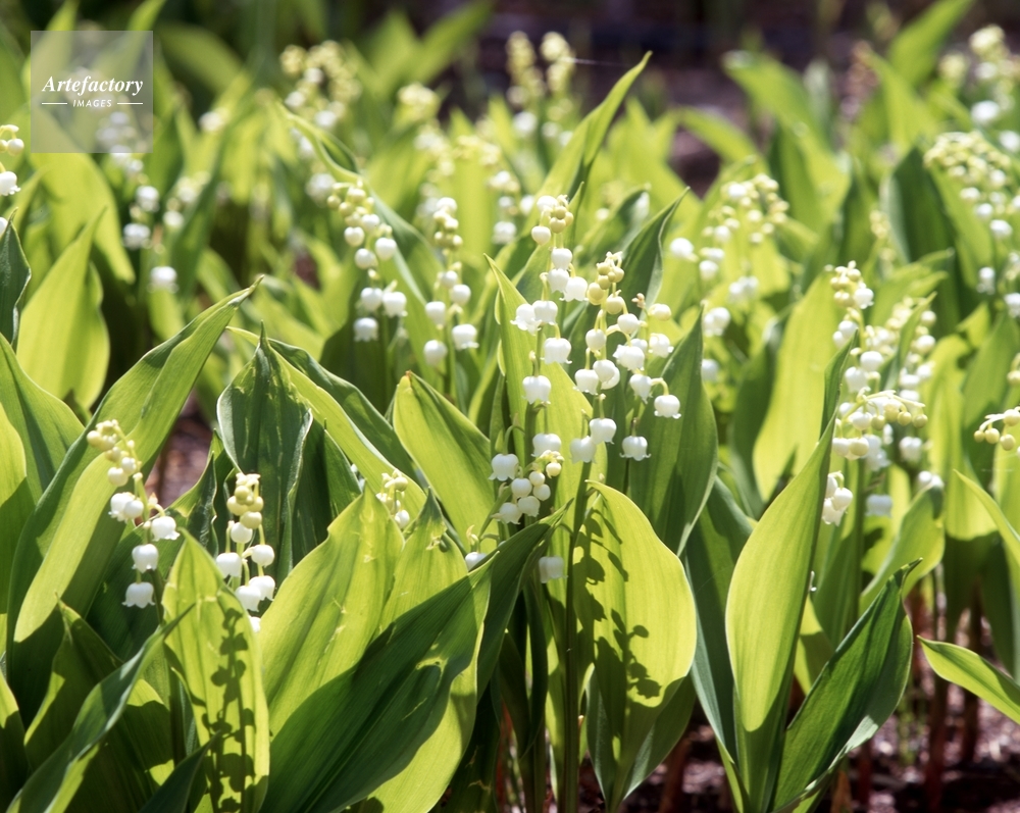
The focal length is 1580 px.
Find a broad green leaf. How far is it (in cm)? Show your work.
Location: (84, 502)
Edge pixels: (13, 689), (246, 291)
Apparent size = sqrt((246 - 13)^2 + (689 - 291)^2) = 461 px
Physical size ≈ 17.1 cm
Depth = focal length * physical size / apparent size = 1580 * 17.1 / 461 = 58.6 cm
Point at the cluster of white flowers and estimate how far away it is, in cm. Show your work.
Location: (133, 506)
Edge pixels: (110, 420), (153, 602)
Apparent size = sqrt((153 - 110)^2 + (602 - 420)^2) = 187 px
Physical size ≈ 6.4 cm
Depth = focal length * physical size / apparent size = 1580 * 6.4 / 187 = 54.1 cm
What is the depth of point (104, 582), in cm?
60.6
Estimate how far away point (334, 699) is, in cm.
56.9
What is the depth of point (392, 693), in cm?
57.0
